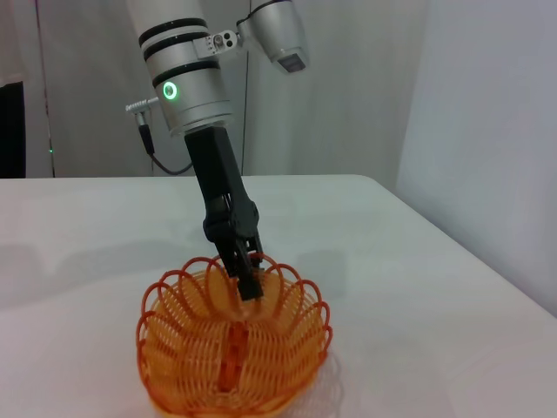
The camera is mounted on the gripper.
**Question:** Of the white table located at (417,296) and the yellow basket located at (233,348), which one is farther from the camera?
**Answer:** the white table

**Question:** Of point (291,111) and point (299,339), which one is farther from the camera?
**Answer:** point (291,111)

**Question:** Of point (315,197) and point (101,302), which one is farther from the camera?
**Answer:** point (315,197)

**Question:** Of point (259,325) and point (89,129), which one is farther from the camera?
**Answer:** point (89,129)

